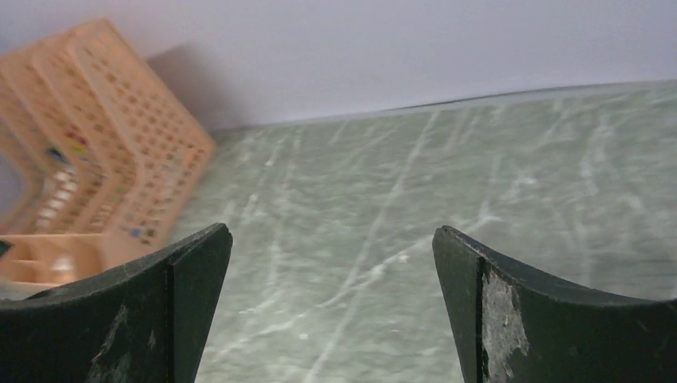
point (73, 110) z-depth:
52.7 centimetres
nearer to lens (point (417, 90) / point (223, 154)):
Point (417, 90)
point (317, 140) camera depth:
59.4 centimetres
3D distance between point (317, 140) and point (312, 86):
9.3 centimetres
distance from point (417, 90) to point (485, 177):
19.7 centimetres
